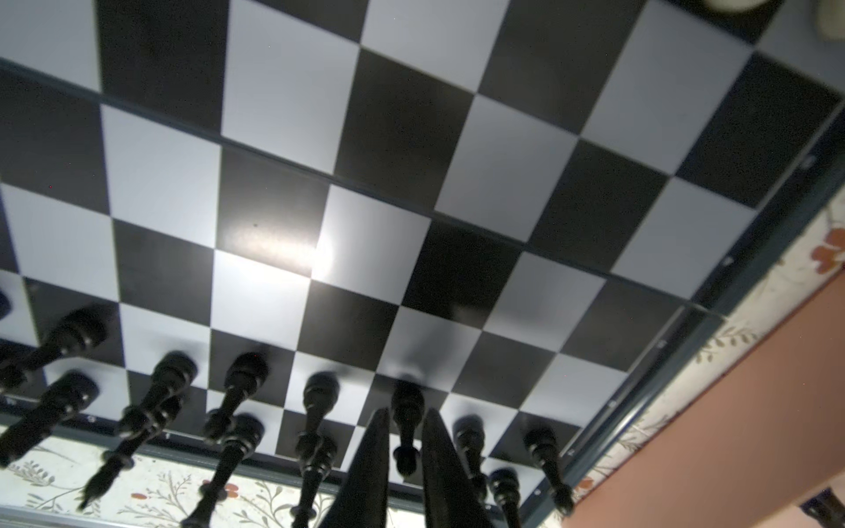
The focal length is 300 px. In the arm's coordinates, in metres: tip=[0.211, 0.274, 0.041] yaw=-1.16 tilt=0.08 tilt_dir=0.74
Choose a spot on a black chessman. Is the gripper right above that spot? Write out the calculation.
Black chessman: at (66, 398)
Where the gripper would land: (404, 426)
Offset right in the picture: about -0.113 m
Offset up in the picture: about 0.004 m
Picture right, in the arm's axes = (cos(yaw), sin(yaw)) = (cos(-1.16), sin(-1.16)) = (0.399, -0.917)
Picture up, in the arm's axes = (-sin(yaw), cos(yaw)) = (0.917, 0.399)
Move = offset right * picture right + offset up * picture up = -0.113 * (0.399, -0.917) + 0.004 * (0.917, 0.399) = (-0.041, 0.105) m
New position = tip + move = (0.211, 0.274) + (-0.041, 0.105) = (0.170, 0.379) m
Length of the move = sqrt((-0.041)^2 + 0.105^2) = 0.113 m
Lined up (within 0.02 m)? 0.113 >= 0.02, so no
